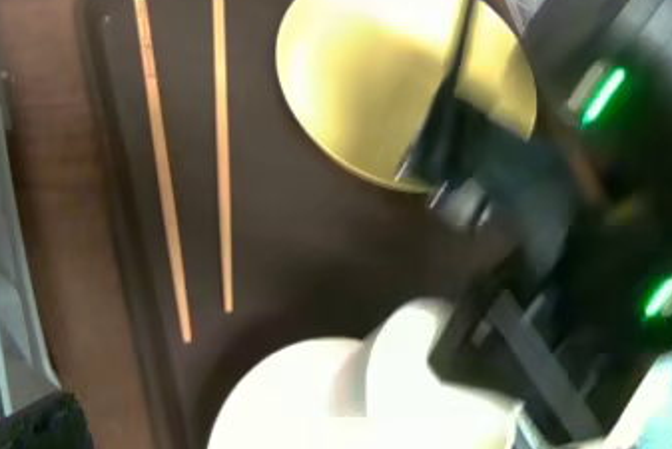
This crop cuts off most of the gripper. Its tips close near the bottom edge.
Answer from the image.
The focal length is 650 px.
> For the black tray at [343, 244], what's the left/right correction for the gripper (millimetres)?
left by 22 millimetres
> How far should I advance the hand so its fingertips are level with the black tray at [343, 244] (millimetres)?
275 millimetres
